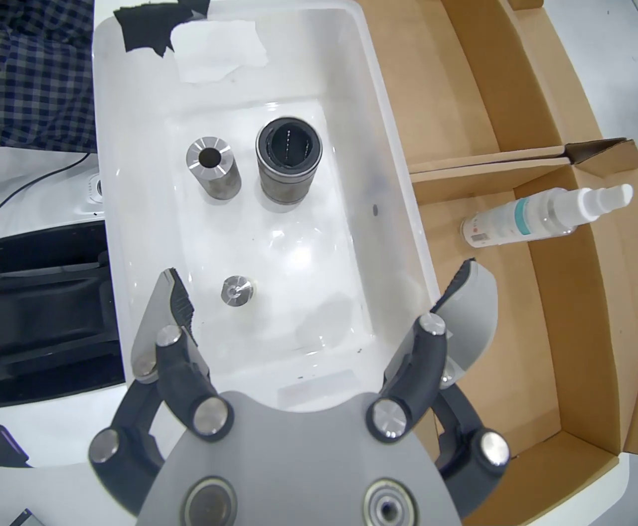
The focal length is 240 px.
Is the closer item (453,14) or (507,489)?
(507,489)

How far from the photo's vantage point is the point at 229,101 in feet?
0.806

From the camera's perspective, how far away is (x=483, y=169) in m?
0.205

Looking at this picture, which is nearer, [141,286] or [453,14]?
[141,286]

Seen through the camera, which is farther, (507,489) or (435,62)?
(435,62)

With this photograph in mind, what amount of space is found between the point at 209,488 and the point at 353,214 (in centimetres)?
23.5

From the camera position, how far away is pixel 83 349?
486 millimetres

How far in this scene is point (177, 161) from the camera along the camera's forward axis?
9.50 inches

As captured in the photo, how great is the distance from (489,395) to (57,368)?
0.783 m

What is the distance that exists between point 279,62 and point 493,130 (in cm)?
27.4

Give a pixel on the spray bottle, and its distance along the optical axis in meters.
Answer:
(538,214), 0.181 meters

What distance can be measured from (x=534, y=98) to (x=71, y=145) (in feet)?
2.508

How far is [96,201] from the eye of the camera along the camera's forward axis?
1.454 feet

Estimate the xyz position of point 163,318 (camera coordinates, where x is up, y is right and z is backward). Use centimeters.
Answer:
(-2.5, -5.7, -9.2)

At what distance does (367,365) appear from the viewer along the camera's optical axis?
24.0 centimetres

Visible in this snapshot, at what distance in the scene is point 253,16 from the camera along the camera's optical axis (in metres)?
0.169

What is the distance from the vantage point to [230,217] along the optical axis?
24.2 cm

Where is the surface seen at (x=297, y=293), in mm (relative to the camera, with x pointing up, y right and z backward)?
(-40, -13, -243)
